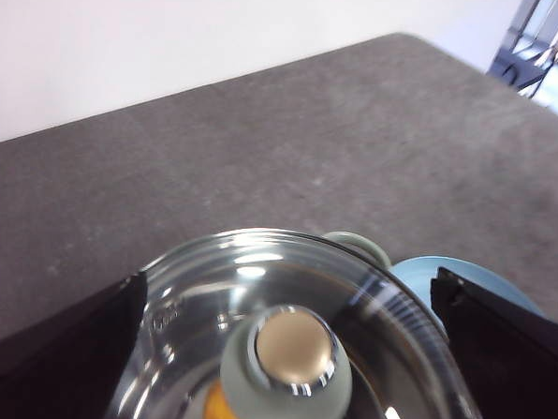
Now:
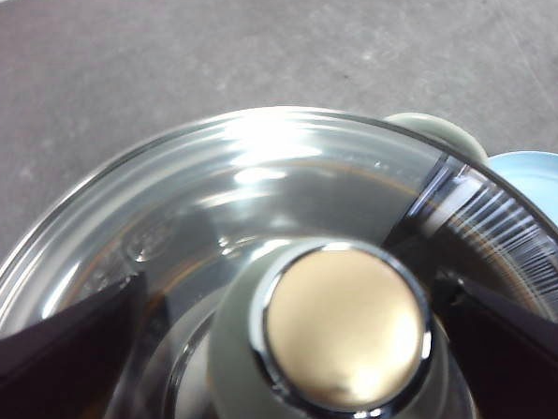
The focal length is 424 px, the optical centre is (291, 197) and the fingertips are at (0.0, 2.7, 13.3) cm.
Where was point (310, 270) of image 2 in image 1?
[278, 320]
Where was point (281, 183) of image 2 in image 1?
[259, 277]
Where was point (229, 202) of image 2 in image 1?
[224, 288]
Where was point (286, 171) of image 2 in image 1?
[262, 269]
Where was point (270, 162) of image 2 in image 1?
[251, 263]
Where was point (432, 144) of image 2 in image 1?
[350, 254]
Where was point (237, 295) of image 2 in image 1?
[238, 338]
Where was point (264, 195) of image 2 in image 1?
[248, 285]
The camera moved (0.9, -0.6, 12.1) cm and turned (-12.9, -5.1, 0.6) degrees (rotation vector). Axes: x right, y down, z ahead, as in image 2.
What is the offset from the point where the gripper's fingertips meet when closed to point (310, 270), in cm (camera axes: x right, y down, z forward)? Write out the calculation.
In image 1: (278, 320)
Lens distortion: small
Corrected for the turn = (278, 320) rotated by (12.9, 5.1, -0.6) degrees = (316, 221)
Parallax in y = 221 - 270 = -49 px
Pixels from centre = 221 - 197 = 24 px
Depth = (focal length * move down - pixels from centre * move ahead) / parallax = (424 * (-0.6) - 24 * 12.1) / (-49) = (-254.4 - 290.4) / (-49) = -544.8 / (-49) = 11.1 cm
Right of the camera = (x - centre x) * depth / focal length = (310 - 291) * 11.1 / 424 = 0.5 cm
Down from the camera = (y - centre y) * depth / focal length = (270 - 197) * 11.1 / 424 = 1.9 cm
From the fingertips = (right, down, depth) - fingertips = (0.5, 1.9, 11.1) - (0.0, 2.7, 13.3) = (0.5, -0.8, -2.2) cm
Would closing now pinch that exact spot? maybe
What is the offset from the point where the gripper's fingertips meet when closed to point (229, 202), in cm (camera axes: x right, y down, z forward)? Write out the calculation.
In image 1: (224, 288)
Lens distortion: small
Corrected for the turn = (224, 288) rotated by (12.9, 5.1, -0.6) degrees = (264, 191)
Parallax in x = 264 - 229 = 35 px
Pixels from centre = 264 - 291 = -27 px
Depth = (focal length * move right - pixels from centre * move ahead) / parallax = (424 * 0.9 - (-27) * 12.1) / 35 = (381.6 - (-326.7)) / 35 = 708.3 / 35 = 20.2 cm
Right of the camera = (x - centre x) * depth / focal length = (229 - 291) * 20.2 / 424 = -3.0 cm
Down from the camera = (y - centre y) * depth / focal length = (202 - 197) * 20.2 / 424 = 0.2 cm
From the fingertips = (right, down, depth) - fingertips = (-3.0, 0.2, 20.2) - (0.0, 2.7, 13.3) = (-3.0, -2.5, 6.9) cm
Would closing now pinch that exact spot? no
